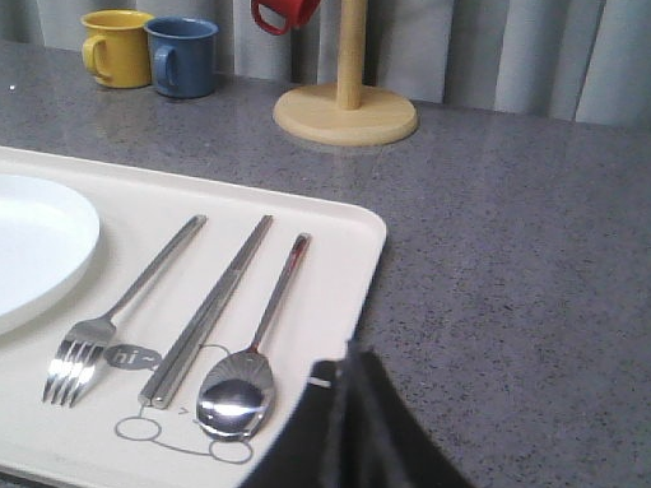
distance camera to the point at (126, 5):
773mm
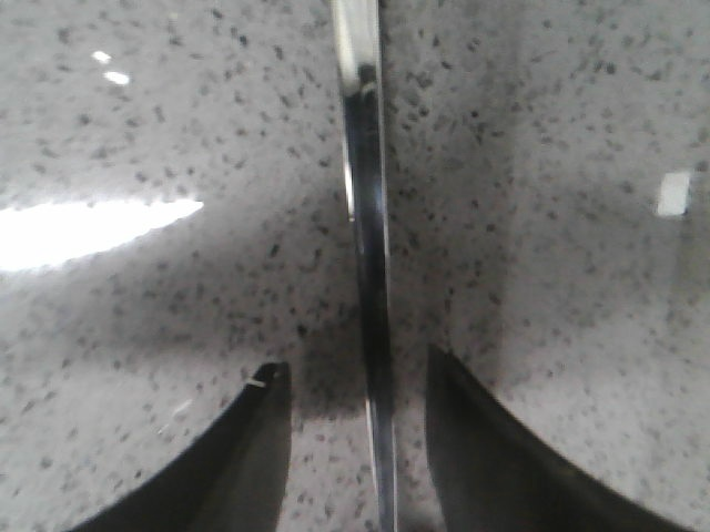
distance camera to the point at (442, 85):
114mm
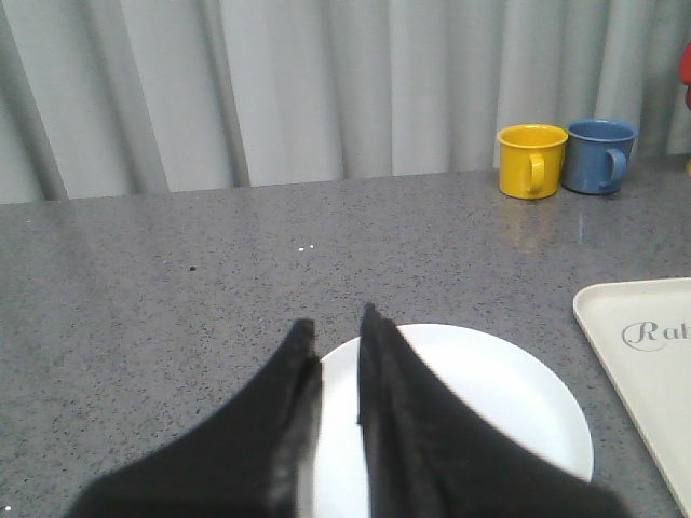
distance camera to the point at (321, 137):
700mm
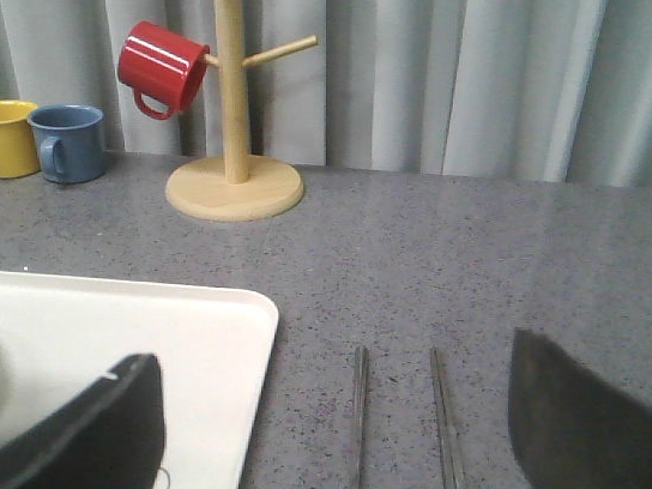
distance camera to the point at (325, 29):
651mm
